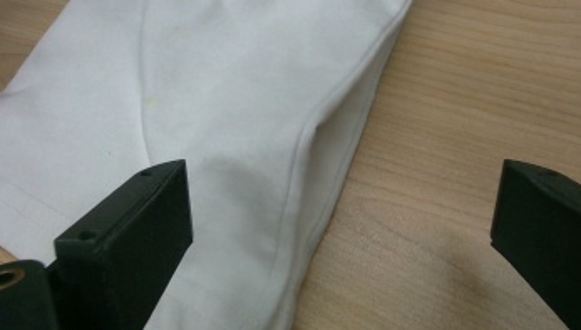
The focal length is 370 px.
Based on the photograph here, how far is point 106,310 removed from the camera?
0.061 m

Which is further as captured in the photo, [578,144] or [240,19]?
[240,19]

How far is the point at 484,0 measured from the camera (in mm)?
162

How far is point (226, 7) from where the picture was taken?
163mm

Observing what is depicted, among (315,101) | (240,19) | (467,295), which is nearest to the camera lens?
(467,295)

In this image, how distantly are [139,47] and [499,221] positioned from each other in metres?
0.156

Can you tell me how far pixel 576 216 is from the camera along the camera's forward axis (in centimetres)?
6.5

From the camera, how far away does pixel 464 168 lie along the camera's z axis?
0.428 feet

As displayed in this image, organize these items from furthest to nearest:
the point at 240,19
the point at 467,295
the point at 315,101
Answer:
the point at 240,19, the point at 315,101, the point at 467,295

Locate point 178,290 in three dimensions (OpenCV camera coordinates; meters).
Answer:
(-0.036, 0.040, 0.121)

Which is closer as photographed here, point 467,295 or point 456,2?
point 467,295

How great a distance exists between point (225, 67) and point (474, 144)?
0.337ft

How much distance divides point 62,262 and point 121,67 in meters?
0.125

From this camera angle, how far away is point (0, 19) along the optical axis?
8.69 inches

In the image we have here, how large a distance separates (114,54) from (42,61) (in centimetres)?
4.0

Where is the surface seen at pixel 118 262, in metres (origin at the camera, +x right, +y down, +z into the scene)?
(-0.028, 0.016, 0.062)

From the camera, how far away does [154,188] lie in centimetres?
7.7

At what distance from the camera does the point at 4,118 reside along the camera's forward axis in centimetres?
16.6

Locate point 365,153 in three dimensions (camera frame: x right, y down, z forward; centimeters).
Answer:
(3.0, -0.5, 14.1)

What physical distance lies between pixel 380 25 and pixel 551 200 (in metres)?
0.102

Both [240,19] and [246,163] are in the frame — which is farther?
[240,19]

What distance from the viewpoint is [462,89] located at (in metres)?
0.144

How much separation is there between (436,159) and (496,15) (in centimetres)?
8.0
